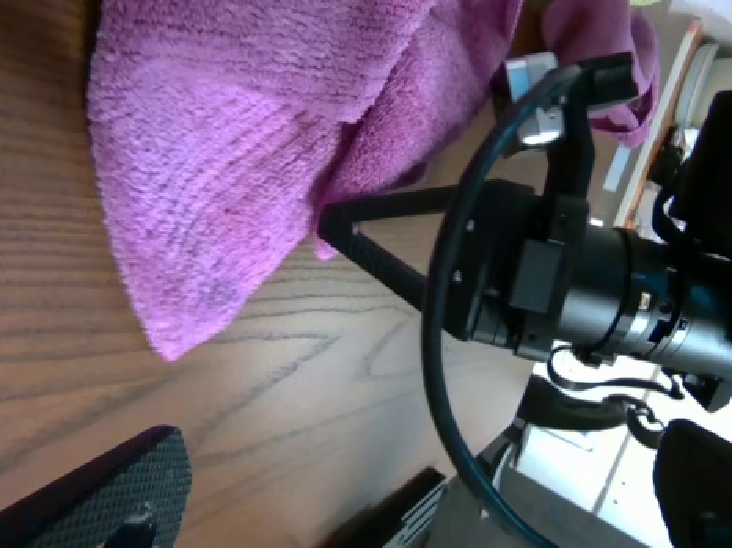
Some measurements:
[request] Where's the cloth at pixel (253, 156) relative to the claw, left or right?
[reply] Left.
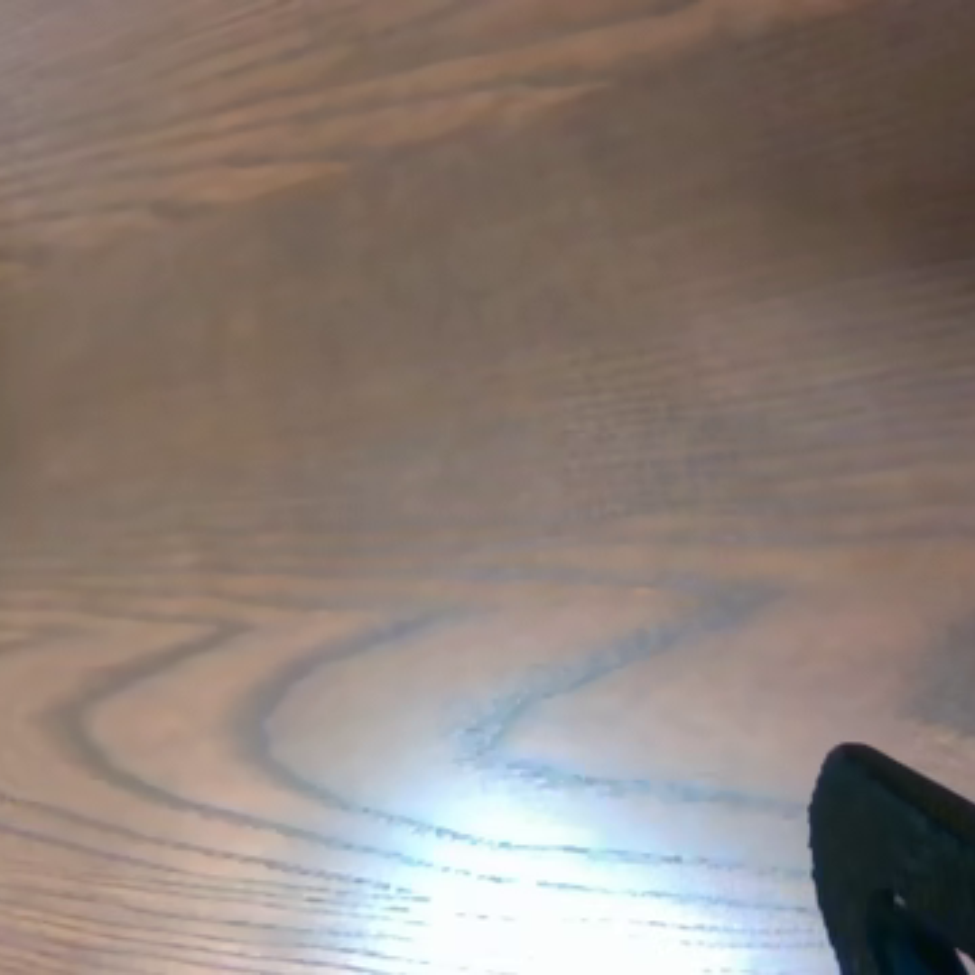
[request] Where's the soft pale glare at pixel (532, 808) relative to the claw, left or right?
[reply] Right.
